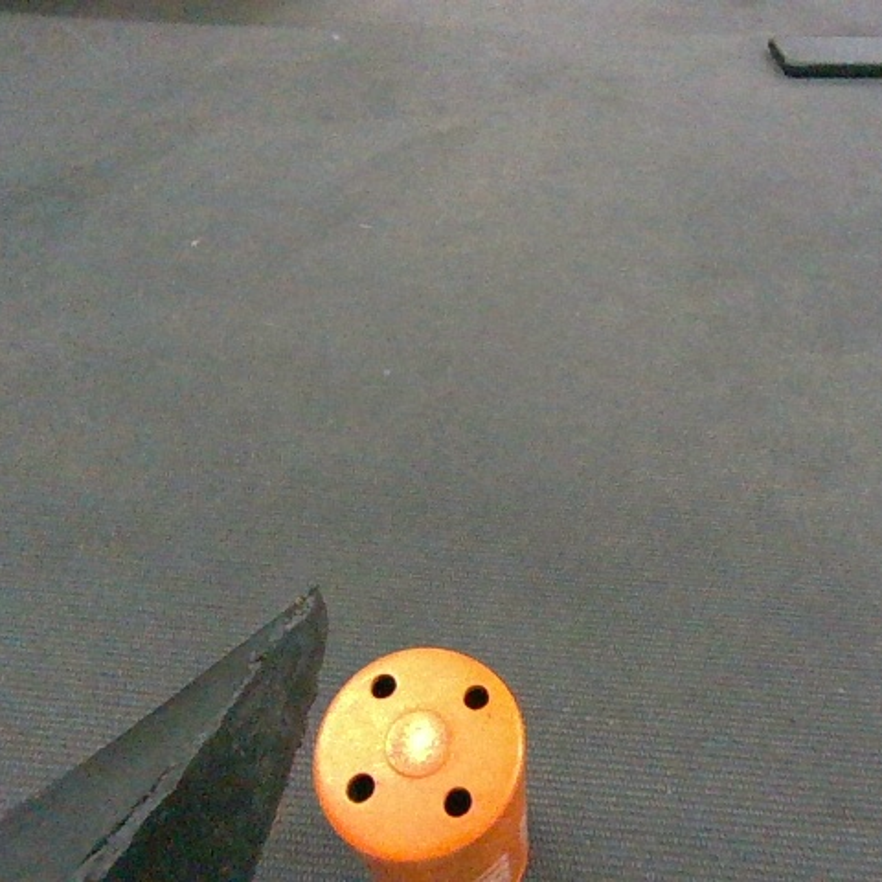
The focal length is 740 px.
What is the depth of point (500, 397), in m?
0.36
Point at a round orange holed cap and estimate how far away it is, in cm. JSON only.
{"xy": [423, 743], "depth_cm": 15.6}
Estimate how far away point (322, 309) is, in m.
0.41
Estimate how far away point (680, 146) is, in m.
0.58
